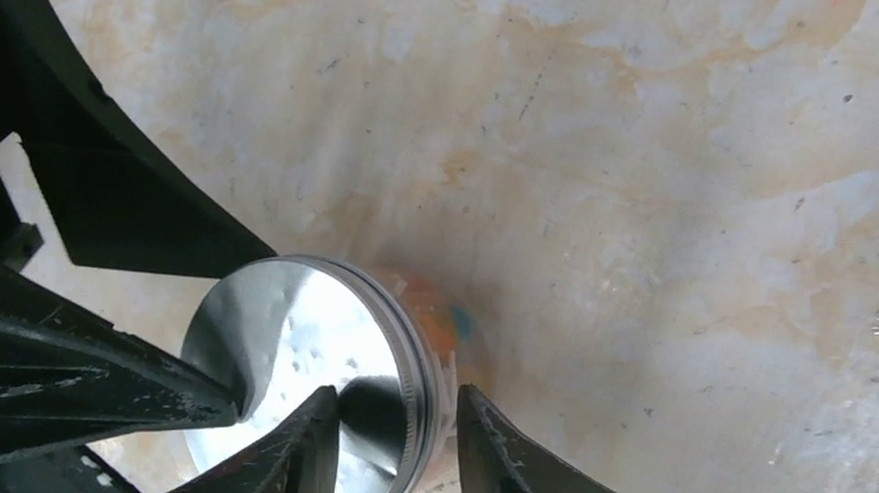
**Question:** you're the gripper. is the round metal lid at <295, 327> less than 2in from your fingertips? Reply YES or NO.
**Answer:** YES.

